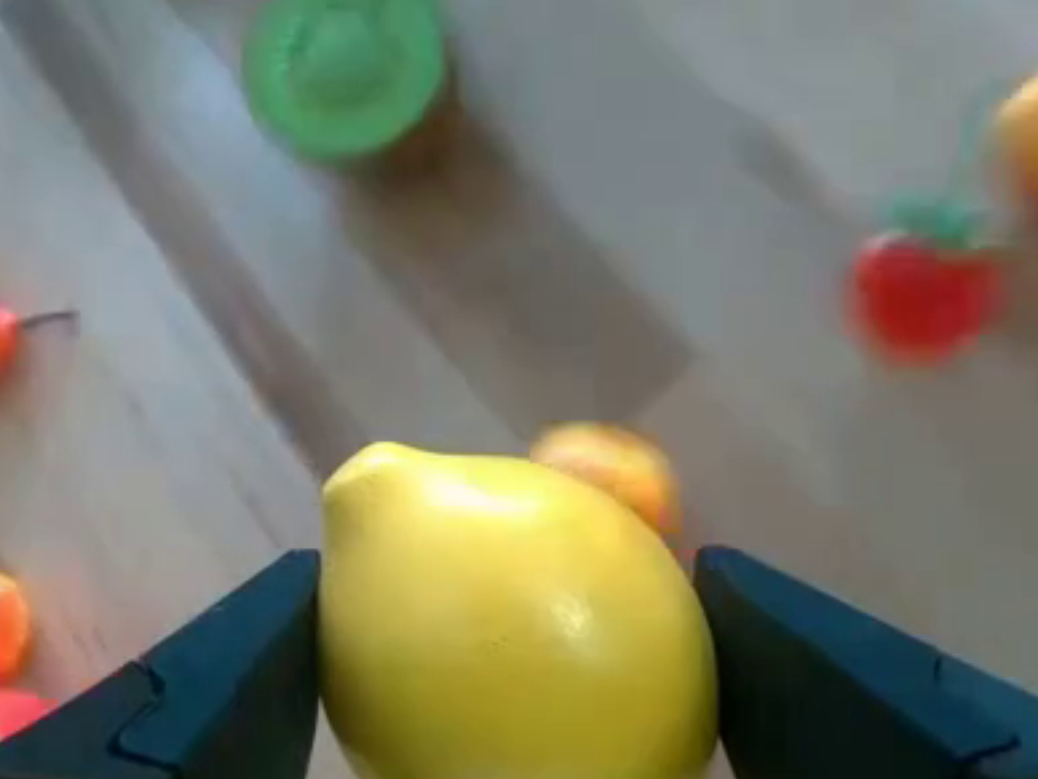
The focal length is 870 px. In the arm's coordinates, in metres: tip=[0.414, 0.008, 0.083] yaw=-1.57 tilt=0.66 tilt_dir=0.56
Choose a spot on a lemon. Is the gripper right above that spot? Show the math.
Lemon: pixel (514, 627)
Spot straight below the gripper: (524, 579)
Offset right in the image ≈ 0.006 m
Offset up in the image ≈ -0.005 m
Image right, in the arm's axes = (cos(yaw), sin(yaw)) = (cos(-1.57), sin(-1.57)) = (0.001, -1.000)
Image up, in the arm's axes = (-sin(yaw), cos(yaw)) = (1.000, 0.001)
Move = offset right * image right + offset up * image up = 0.006 * (0.001, -1.000) + (-0.005) * (1.000, 0.001) = (-0.005, -0.006) m
New position = tip + move = (0.414, 0.008) + (-0.005, -0.006) = (0.409, 0.002) m
Length of the move = sqrt((-0.005)^2 + (-0.006)^2) = 0.008 m
Lined up (within 0.02 m)? 0.008 < 0.02, so yes
